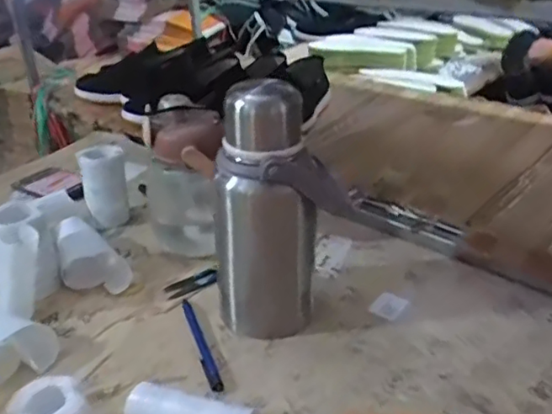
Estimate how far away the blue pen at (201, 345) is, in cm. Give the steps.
Edges: (183, 298), (219, 391)
Physical size across the view ≈ 9.5 cm
Apparent size = √((219 - 183)² + (391 - 298)²) = 100 px
Focal length ≈ 580 px
Distance = focal length · physical size / apparent size = 580 · 9.5 / 100 = 55.1 cm
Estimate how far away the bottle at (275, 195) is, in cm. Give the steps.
Edges: (273, 79), (273, 338)
Physical size across the view ≈ 24.7 cm
Apparent size = 338 - 79 = 259 px
Distance = focal length · physical size / apparent size = 580 · 24.7 / 259 = 55.3 cm
